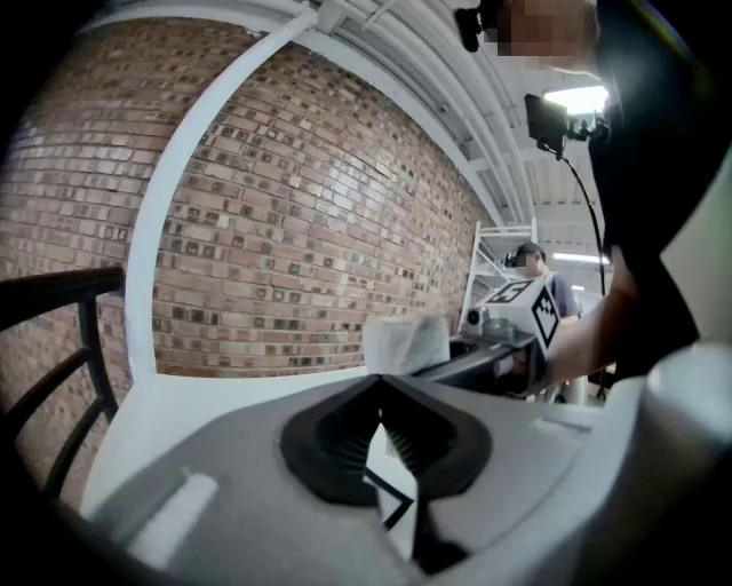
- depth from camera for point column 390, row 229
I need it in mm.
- 978 millimetres
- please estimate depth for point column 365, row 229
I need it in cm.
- 87.8 centimetres
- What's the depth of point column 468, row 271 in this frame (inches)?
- 66.8 inches
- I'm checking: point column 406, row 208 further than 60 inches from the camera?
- No
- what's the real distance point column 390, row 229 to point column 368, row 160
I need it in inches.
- 16.3 inches
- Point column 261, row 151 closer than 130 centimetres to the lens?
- Yes
